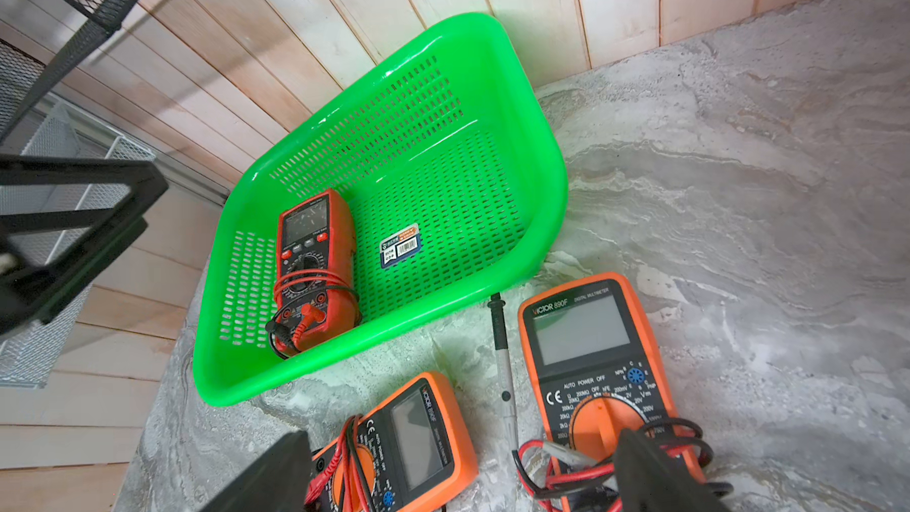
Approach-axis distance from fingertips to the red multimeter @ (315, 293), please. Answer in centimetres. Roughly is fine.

22 centimetres.

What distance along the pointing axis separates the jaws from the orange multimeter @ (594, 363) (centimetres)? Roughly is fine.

10 centimetres.

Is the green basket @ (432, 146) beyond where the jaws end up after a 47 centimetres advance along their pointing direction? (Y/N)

N.

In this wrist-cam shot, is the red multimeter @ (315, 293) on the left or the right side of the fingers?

Left.

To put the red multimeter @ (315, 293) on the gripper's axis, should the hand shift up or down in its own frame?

Down.

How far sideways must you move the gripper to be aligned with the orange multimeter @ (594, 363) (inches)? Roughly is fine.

3 inches right.

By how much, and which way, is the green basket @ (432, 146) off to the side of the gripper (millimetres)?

43 millimetres left.

